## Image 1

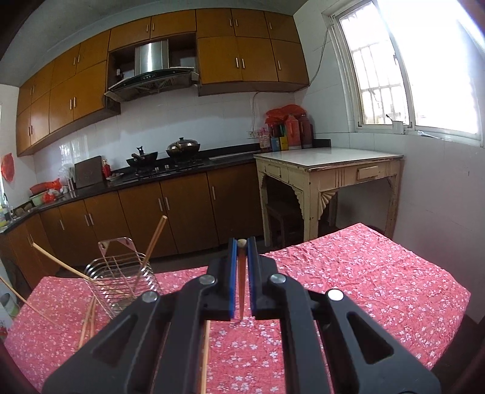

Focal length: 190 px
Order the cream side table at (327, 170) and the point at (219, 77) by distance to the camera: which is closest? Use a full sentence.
Out of the cream side table at (327, 170) and the point at (219, 77), closest to the camera is the cream side table at (327, 170).

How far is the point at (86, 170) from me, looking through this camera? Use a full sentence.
Relative to the camera, the point at (86, 170) sits at a depth of 1.52 m.

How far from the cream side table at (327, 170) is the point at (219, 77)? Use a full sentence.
Taking depth into account, the point at (219, 77) and the cream side table at (327, 170) are 1.28 m apart.

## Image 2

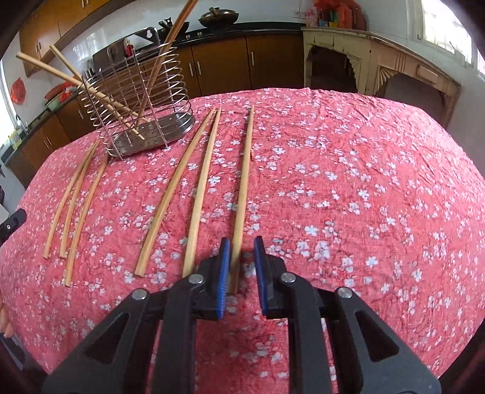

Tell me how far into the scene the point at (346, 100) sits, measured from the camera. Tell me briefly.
The point at (346, 100) sits 0.29 m from the camera.

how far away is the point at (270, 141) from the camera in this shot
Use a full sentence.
Along the camera's viewing axis, the point at (270, 141) is 0.21 m out.

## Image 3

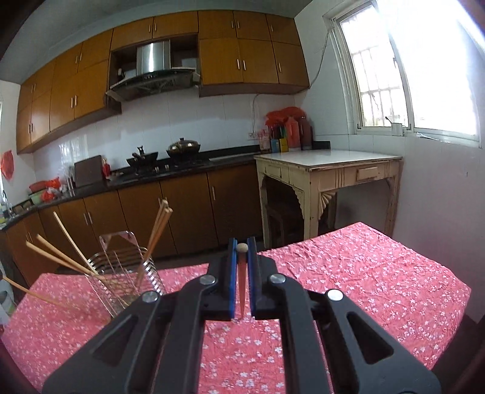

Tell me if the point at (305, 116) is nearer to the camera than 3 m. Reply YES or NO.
YES

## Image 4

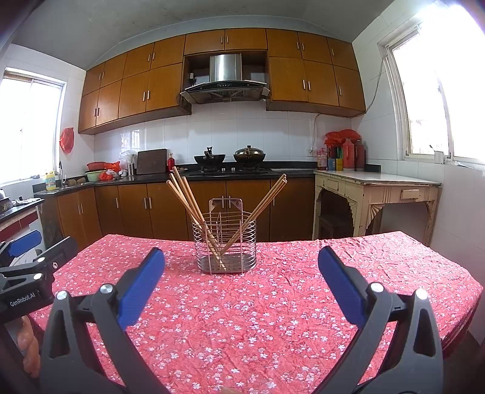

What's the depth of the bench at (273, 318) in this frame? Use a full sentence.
From where the picture was taken, the bench at (273, 318) is about 0.27 m away.

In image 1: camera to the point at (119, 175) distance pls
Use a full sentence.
The camera sees the point at (119, 175) at a depth of 1.59 m.

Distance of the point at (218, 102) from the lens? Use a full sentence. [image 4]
The point at (218, 102) has a depth from the camera of 1.97 m.

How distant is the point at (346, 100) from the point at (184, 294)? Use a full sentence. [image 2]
Taking depth into account, the point at (184, 294) and the point at (346, 100) are 0.40 m apart.

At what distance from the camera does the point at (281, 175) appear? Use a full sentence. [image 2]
From where the picture was taken, the point at (281, 175) is about 0.17 m away.

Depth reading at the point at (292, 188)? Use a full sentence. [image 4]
The distance between the lens and the point at (292, 188) is 1.57 m.

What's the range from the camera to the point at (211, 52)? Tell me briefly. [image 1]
The depth at the point at (211, 52) is 1.30 m.

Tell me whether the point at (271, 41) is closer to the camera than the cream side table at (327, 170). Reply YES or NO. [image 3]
NO

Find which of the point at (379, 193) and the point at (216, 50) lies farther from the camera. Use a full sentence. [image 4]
Checking the point at (379, 193) against the point at (216, 50), the farther from the camera turns out to be the point at (216, 50).

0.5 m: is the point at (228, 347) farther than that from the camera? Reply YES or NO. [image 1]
NO

